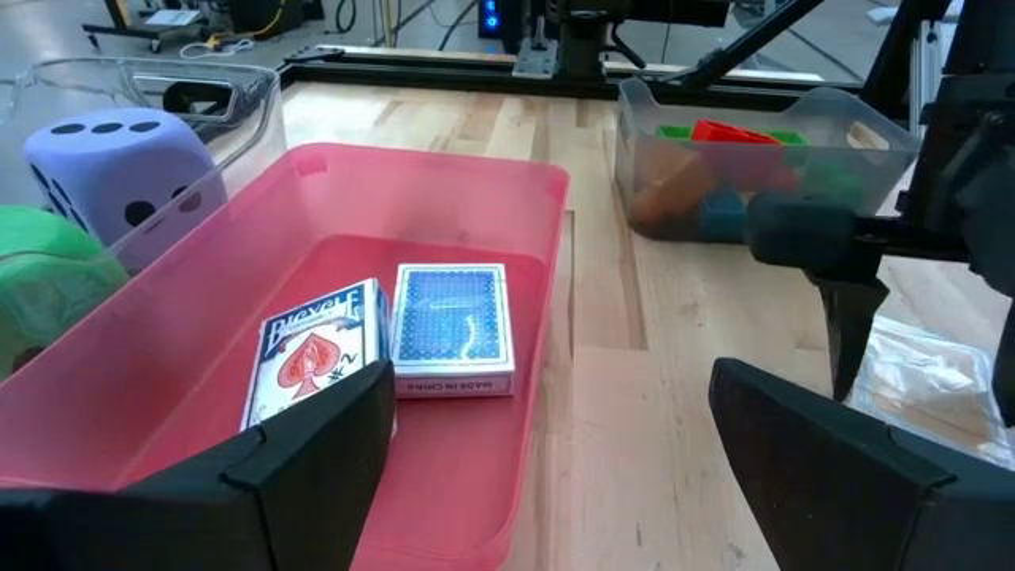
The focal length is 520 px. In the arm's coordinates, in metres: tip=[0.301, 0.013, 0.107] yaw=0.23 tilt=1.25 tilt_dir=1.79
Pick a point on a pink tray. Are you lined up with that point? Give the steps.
Pink tray: at (124, 398)
Spot straight below the gripper: below the image
Offset right in the image ≈ -0.179 m
Offset up in the image ≈ 0.071 m
Image right, in the arm's axes = (cos(yaw), sin(yaw)) = (cos(0.23), sin(0.23)) = (0.974, 0.228)
Image up, in the arm's axes = (-sin(yaw), cos(yaw)) = (-0.228, 0.974)
Move = offset right · image right + offset up · image up = -0.179 · (0.974, 0.228) + 0.071 · (-0.228, 0.974) = (-0.191, 0.028) m
Goal = tip + move = (0.301, 0.013) + (-0.191, 0.028) = (0.110, 0.041) m
Length of the move = √((-0.191)² + 0.028²) = 0.193 m
Lined up (within 0.02 m)? 0.193 ≥ 0.02, so no
